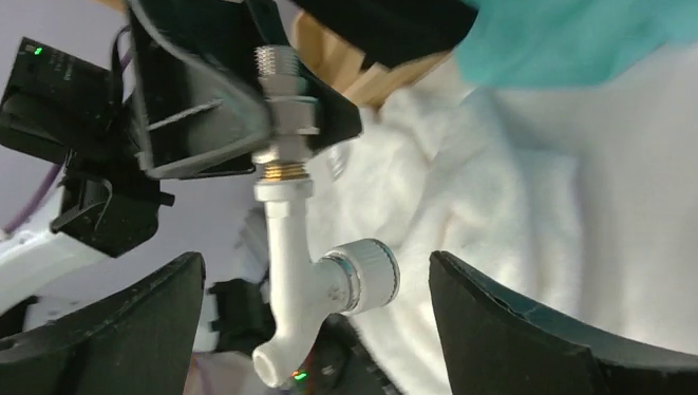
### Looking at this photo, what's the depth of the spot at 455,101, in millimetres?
~469 mm

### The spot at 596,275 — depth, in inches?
~13.9 in

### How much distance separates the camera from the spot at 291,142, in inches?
~7.8 in

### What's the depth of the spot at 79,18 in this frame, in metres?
~0.617 m

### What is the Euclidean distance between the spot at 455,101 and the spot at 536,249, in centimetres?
~18.9 cm

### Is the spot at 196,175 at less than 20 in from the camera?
yes

